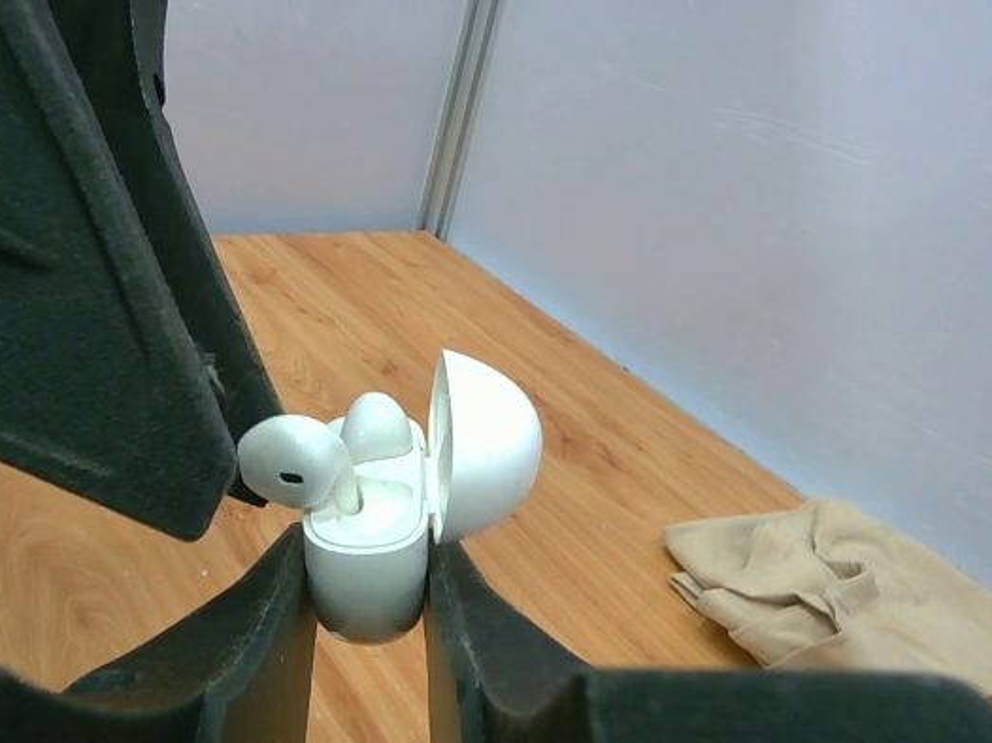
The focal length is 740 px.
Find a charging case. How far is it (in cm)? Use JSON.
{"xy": [470, 470], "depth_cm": 11.1}
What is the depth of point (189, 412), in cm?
9.0
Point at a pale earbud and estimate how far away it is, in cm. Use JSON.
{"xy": [293, 461], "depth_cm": 10.9}
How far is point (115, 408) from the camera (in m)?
0.089
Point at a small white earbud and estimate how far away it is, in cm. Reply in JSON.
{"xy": [378, 432], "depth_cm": 13.1}
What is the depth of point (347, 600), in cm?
11.5
